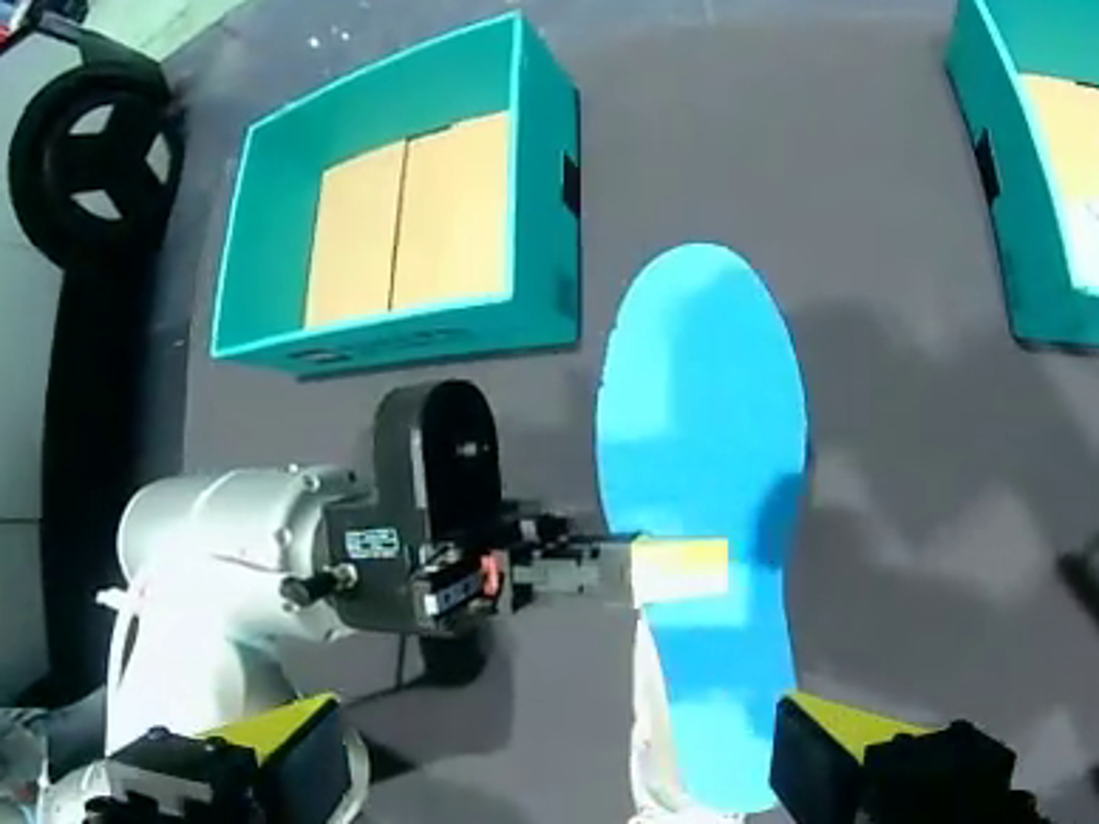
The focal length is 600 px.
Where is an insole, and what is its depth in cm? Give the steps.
Pixel: (701, 397)
Edges: (610, 528), (794, 528)
Size in pixels = 794 - 610 = 184 px
Real size ≈ 7.6 cm
Depth = focal length × real size / size in pixels = 600 × 7.6 / 184 = 24.8 cm
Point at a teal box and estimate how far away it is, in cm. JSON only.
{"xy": [485, 66], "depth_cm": 49.2}
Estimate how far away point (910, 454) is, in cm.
43.3
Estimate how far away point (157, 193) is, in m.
2.097
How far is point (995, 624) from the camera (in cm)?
40.1
